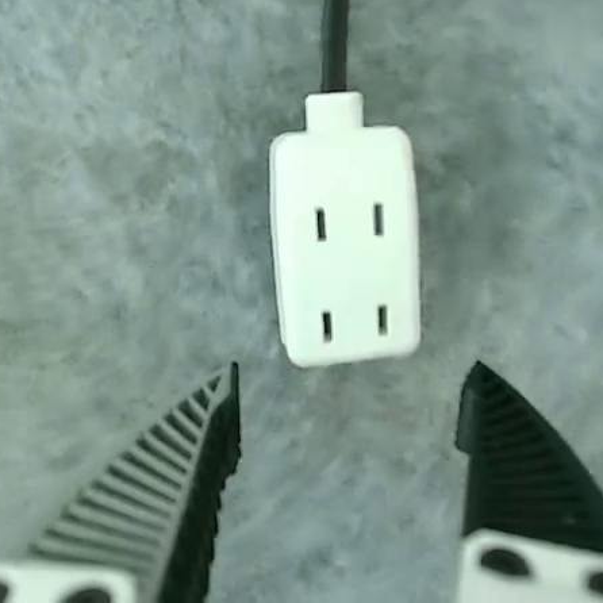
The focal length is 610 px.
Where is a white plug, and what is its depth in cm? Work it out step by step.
Position in the image: (342, 183)
Opposite edges: (337, 94), (352, 361)
Apparent span = sqrt((352 - 337)^2 + (361 - 94)^2) = 267 px
True span: about 5.8 cm
Distance = focal length * true span / apparent span = 610 * 5.8 / 267 = 13.3 cm
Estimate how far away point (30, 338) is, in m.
0.145
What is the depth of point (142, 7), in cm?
13.3
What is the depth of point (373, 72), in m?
0.142
